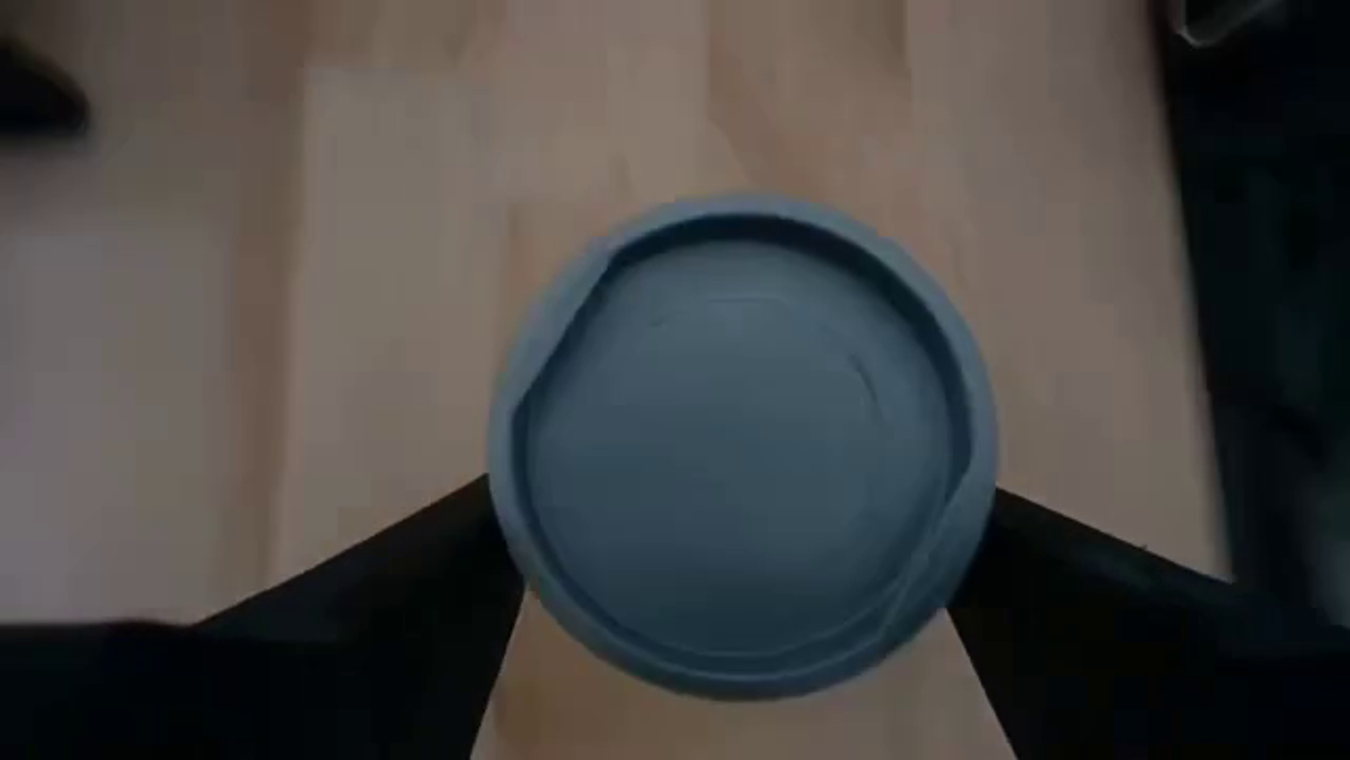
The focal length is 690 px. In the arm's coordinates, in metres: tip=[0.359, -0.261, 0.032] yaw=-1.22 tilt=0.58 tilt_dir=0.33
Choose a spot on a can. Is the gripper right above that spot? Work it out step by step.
Can: at (737, 431)
Spot straight below the gripper: (743, 506)
Error right in the picture ~ -0.004 m
Error up in the picture ~ 0.008 m
Picture right, in the arm's axes = (cos(yaw), sin(yaw)) = (cos(-1.22), sin(-1.22)) = (0.344, -0.939)
Picture up, in the arm's axes = (-sin(yaw), cos(yaw)) = (0.939, 0.344)
Move = error right * picture right + error up * picture up = -0.004 * (0.344, -0.939) + 0.008 * (0.939, 0.344) = (0.006, 0.007) m
Target = tip + move = (0.359, -0.261) + (0.006, 0.007) = (0.365, -0.254) m
Distance to move = sqrt(0.006**2 + 0.007**2) = 0.009 m
Lined up (within 0.02 m)? 0.009 < 0.02, so yes
